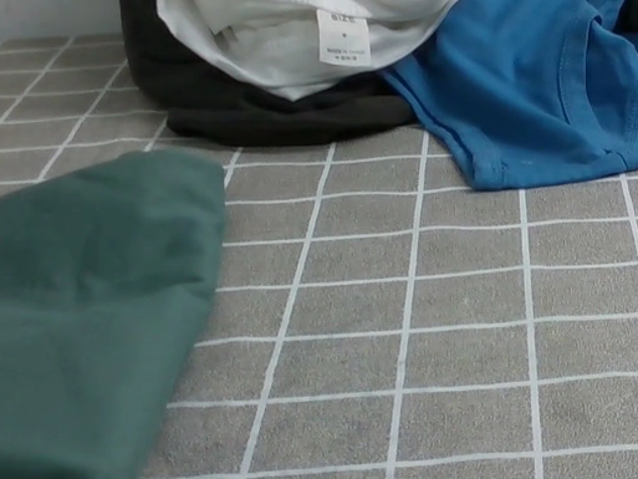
Give me the range from the camera to point (447, 120). Reply in plain English. Depth: 589 millimeters.
Which one's nearer, point (577, 126) or point (149, 256)? Reply in plain English. Point (149, 256) is nearer.
I want to know how far point (311, 478) is from the camera. Reply in plain English. Somewhere near 368 millimeters.
